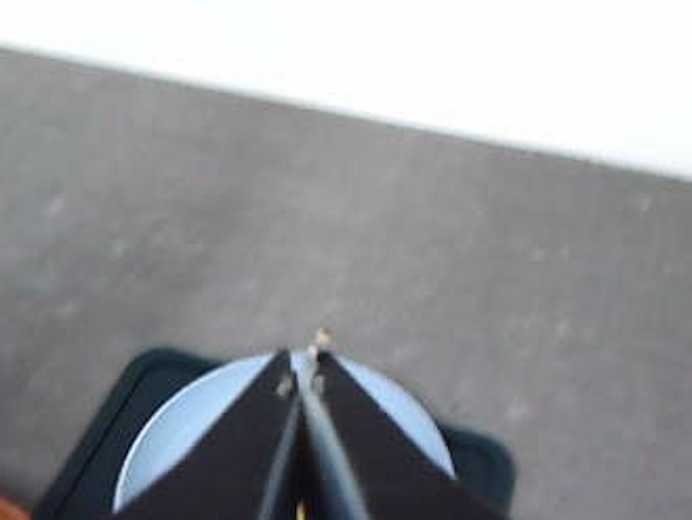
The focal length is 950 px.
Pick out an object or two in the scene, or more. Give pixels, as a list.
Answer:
- plate (171,453)

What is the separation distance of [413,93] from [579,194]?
16.6 centimetres

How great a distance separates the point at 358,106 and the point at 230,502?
78.0 centimetres

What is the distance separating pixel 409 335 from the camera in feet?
2.221

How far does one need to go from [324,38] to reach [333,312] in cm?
26.0

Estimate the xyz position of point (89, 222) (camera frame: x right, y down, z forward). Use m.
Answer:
(-0.208, -0.031, 0.761)

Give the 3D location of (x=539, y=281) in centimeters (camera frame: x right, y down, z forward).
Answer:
(14.3, 1.5, 71.2)

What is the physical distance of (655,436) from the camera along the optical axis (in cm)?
62.0

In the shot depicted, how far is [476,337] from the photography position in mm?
675

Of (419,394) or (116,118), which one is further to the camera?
(116,118)

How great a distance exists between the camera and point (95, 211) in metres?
0.768

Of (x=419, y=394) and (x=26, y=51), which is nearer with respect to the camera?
(x=419, y=394)

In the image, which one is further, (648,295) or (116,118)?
(116,118)

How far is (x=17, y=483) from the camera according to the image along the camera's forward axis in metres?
0.597

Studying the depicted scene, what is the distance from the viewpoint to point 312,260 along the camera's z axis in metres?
0.728

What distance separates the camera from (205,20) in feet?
2.755

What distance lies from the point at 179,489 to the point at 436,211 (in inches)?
26.83

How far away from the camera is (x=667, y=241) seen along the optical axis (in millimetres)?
738
